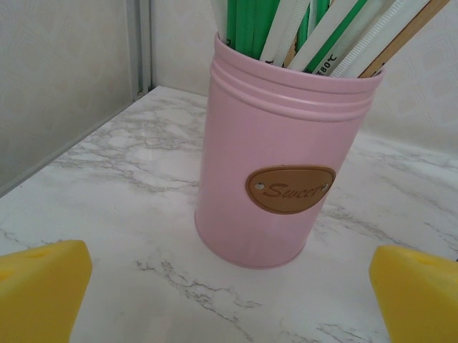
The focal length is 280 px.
The off-center distance of the white strip at (403, 11) from the gripper centerline is 72 millimetres to the right.
Looking down the gripper's axis, the fingertips are behind the white strip at (403, 11) by 69 millimetres.
